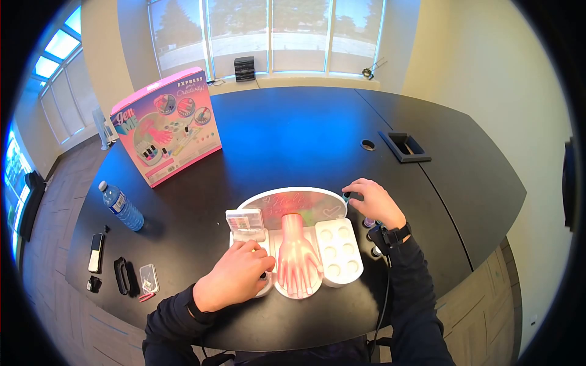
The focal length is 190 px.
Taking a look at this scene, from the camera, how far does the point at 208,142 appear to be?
0.59 metres

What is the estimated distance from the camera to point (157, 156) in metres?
0.48

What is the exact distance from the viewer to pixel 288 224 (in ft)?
1.29

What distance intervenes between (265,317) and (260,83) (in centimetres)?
250.6

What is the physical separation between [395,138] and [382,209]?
1.999ft

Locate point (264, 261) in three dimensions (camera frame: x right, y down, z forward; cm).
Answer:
(-4.2, 12.4, 28.2)

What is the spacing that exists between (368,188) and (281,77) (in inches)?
95.92

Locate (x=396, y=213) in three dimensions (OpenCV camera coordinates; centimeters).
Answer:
(21.6, 5.9, 34.1)

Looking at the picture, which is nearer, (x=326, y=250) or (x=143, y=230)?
(x=326, y=250)

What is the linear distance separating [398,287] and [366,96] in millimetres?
1111

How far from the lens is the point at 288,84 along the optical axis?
2.27m

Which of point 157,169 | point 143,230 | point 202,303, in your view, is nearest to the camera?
point 202,303

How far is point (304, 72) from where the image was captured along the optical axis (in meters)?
2.38

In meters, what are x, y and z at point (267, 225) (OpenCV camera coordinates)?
(-0.057, 0.097, 0.442)

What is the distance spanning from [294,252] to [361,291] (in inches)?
7.54

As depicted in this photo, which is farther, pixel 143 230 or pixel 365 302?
pixel 143 230

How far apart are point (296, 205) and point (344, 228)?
14.4 cm

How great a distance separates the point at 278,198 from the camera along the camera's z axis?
0.34 metres

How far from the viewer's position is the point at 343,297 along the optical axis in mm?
358

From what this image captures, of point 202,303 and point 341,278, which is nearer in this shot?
point 202,303

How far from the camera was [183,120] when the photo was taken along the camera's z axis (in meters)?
0.48

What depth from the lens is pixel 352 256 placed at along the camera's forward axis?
38.0 cm

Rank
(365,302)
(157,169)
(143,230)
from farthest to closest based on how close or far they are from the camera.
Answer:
(157,169), (143,230), (365,302)
